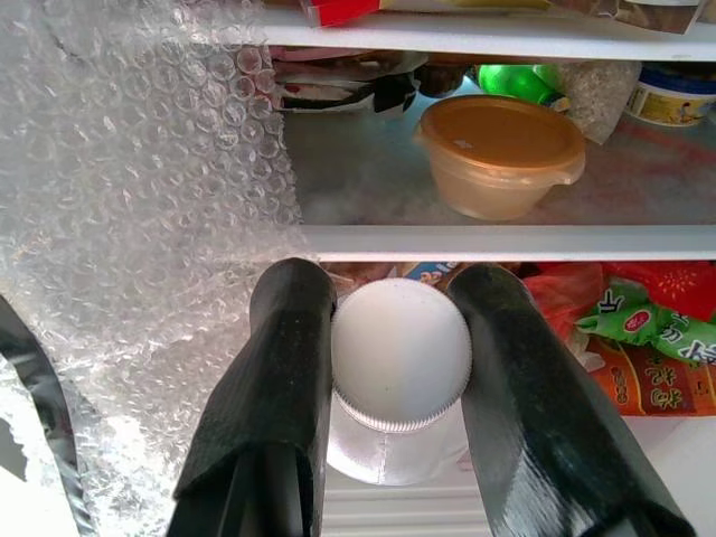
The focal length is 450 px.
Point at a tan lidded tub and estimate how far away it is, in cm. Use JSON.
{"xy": [498, 151], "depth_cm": 34.1}
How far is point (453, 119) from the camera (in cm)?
37.5
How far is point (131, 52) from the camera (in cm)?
15.6
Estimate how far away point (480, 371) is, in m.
0.079
